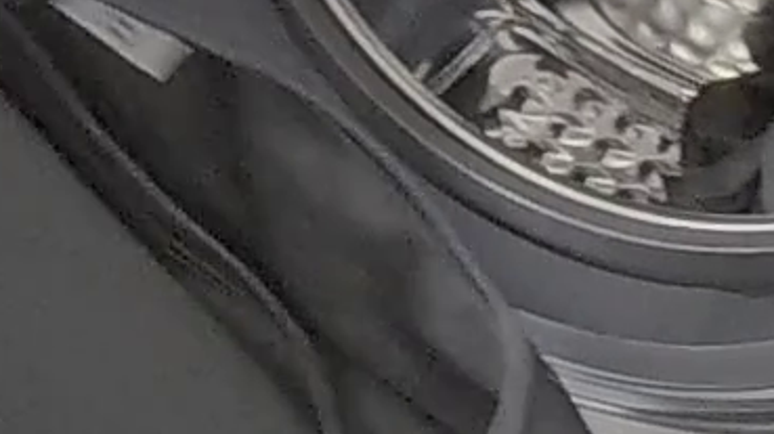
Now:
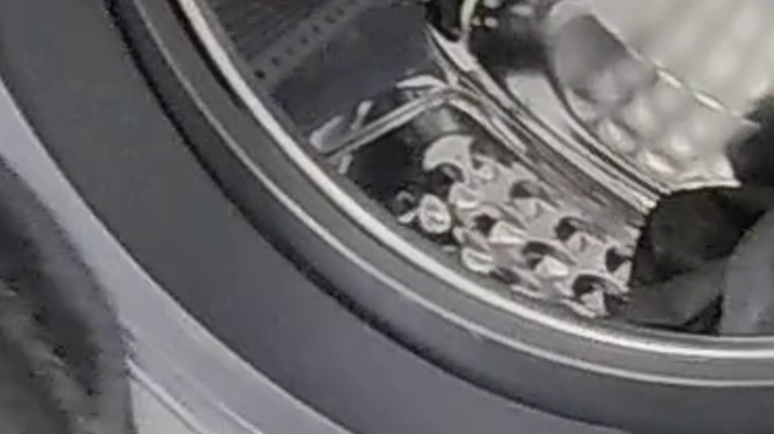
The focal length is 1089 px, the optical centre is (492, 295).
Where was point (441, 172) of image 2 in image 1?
[515, 92]
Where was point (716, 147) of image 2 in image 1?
[733, 34]
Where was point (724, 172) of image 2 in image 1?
[745, 59]
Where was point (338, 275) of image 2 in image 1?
[492, 206]
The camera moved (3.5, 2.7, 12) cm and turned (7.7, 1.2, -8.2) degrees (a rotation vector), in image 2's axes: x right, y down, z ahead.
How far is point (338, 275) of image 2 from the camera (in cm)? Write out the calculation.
Same point in image 1: (492, 206)
Lens distortion: small
Corrected for the turn = (492, 206) rotated by (-7.7, -1.2, 8.2) degrees = (471, 351)
Disparity in x = 471 - 338 = 133 px
Pixels from centre = 471 - 492 = -21 px
Depth = (focal length * move right - pixels from centre * move ahead) / disparity = (1089 * 3.5 - (-21) * 12) / 133 = (3811.5 - (-252)) / 133 = 4063.5 / 133 = 30.6 cm
